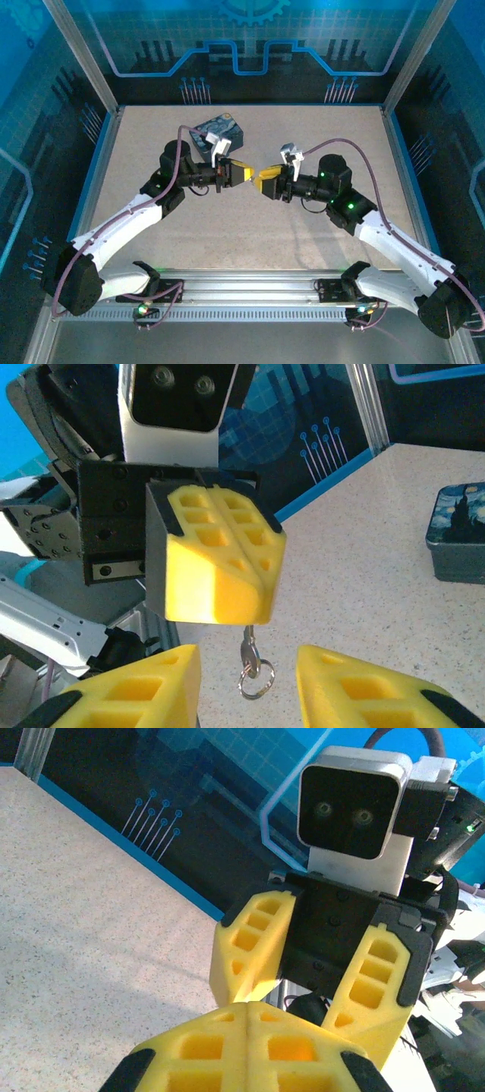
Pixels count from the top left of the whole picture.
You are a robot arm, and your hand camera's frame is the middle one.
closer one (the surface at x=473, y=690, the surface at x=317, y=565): surface at x=473, y=690
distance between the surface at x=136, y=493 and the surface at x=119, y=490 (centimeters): 0.7
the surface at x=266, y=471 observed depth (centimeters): 76.5
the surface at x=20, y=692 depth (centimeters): 67.1
